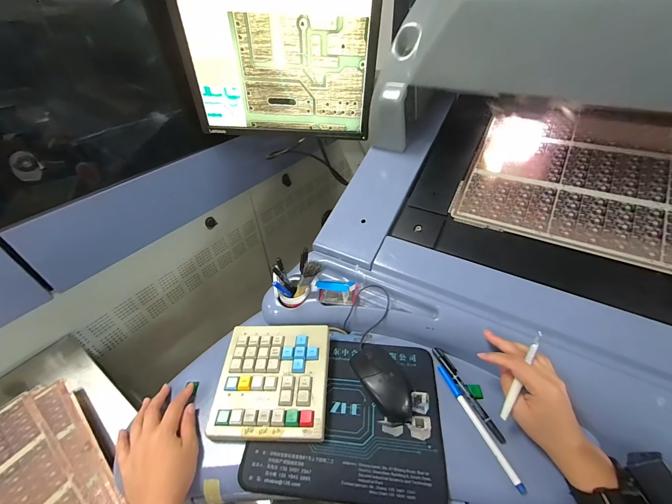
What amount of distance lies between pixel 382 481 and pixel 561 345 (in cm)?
30.1

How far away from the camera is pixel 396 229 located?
54.1 centimetres

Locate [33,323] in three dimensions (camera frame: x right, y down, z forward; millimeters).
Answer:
(-707, 168, 678)

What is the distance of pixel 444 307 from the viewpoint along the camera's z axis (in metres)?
0.464

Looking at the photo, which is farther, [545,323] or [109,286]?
[109,286]

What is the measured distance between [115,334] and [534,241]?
3.222ft

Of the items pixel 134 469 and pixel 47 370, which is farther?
pixel 47 370

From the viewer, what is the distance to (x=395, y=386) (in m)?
0.410

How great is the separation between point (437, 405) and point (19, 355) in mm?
903

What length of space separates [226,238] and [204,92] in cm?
47.3

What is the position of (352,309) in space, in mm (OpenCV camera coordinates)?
(28, 96, 482)

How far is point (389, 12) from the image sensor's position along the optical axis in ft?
3.261

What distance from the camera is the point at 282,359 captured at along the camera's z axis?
1.449 ft

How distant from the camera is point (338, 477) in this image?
0.362 m

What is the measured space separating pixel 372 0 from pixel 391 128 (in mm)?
209

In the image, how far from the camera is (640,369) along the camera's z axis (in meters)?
0.370

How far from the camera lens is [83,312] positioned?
0.761 m

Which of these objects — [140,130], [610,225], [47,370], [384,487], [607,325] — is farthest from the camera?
[140,130]

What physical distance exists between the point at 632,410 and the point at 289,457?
439 millimetres

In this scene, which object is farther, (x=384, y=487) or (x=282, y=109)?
(x=282, y=109)

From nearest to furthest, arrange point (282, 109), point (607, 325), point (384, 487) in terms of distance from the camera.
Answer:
point (384, 487) → point (607, 325) → point (282, 109)

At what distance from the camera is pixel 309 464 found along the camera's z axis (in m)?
0.370

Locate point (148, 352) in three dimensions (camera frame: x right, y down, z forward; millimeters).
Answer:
(-556, 297, 860)
